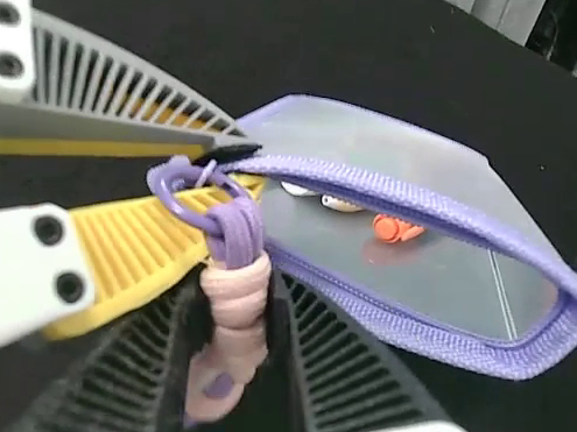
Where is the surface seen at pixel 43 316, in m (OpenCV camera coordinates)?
(-0.037, 0.015, 0.080)

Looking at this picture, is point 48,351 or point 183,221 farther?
point 48,351

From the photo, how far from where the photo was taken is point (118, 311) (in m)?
0.101

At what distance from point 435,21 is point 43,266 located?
0.354 meters

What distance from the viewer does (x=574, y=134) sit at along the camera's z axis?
0.336 meters

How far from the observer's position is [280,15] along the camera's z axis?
0.355 metres

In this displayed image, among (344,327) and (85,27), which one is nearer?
(344,327)

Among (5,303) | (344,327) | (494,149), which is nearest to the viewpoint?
(5,303)

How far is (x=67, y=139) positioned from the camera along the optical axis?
0.369ft

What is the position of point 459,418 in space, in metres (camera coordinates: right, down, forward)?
(0.076, 0.090, 0.241)

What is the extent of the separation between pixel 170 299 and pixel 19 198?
187mm

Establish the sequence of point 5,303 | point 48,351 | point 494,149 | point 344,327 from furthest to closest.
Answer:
point 494,149 > point 48,351 > point 344,327 > point 5,303

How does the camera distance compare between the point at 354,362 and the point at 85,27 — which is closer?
the point at 354,362

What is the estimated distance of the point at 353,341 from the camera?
0.332 ft

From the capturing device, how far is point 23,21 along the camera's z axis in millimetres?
97

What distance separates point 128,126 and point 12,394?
16.0 centimetres

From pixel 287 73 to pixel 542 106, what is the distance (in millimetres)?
166

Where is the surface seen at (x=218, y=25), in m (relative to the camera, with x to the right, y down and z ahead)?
(-0.046, -0.125, 0.343)

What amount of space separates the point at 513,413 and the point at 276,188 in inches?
5.94

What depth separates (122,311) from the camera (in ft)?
0.337

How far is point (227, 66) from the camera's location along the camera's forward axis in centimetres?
32.5

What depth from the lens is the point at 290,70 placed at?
33.1 centimetres
